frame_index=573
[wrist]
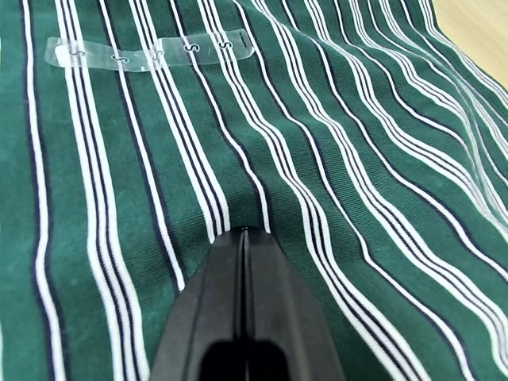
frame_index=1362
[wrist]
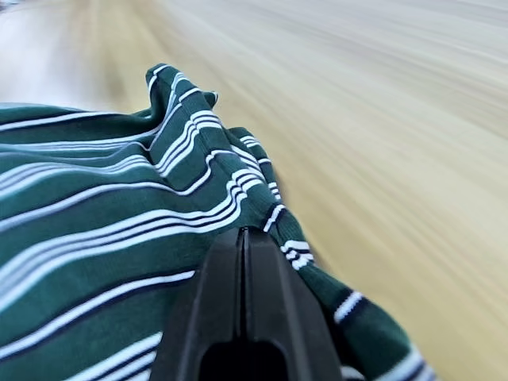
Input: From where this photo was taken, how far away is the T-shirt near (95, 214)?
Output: 11.4 cm.
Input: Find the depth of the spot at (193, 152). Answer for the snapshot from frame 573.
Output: 10.9 cm.
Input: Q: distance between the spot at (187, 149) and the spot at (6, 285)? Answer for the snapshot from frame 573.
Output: 8.2 cm.
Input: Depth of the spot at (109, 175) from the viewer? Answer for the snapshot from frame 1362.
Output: 13.1 cm.
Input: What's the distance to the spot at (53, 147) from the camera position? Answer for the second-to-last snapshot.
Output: 10.2 cm.
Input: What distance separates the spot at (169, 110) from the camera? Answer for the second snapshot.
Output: 15.8 cm.
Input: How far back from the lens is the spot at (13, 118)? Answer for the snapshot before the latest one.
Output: 10.3 cm.
